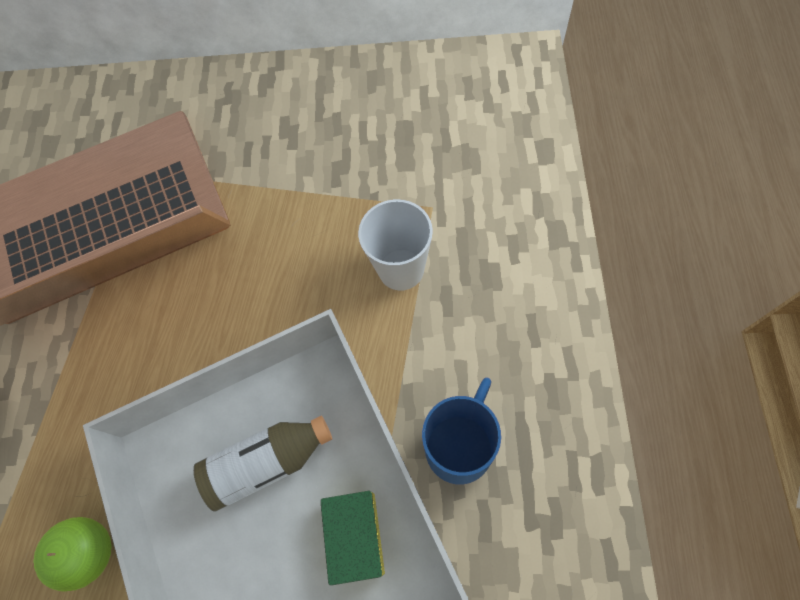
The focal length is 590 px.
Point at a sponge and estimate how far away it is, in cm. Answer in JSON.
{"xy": [351, 538], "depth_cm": 61.8}
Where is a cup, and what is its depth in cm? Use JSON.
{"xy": [397, 242], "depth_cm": 76.7}
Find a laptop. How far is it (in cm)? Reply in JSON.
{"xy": [103, 213], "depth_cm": 82.5}
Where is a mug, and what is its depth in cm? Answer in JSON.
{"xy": [462, 437], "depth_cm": 68.6}
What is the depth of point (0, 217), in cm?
83.5
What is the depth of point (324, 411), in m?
0.71
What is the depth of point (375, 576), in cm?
60.3
